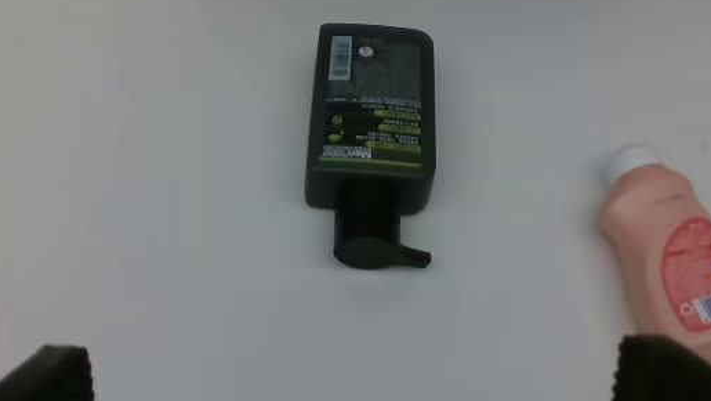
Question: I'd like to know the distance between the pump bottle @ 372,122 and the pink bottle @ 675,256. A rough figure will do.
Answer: around 155 mm

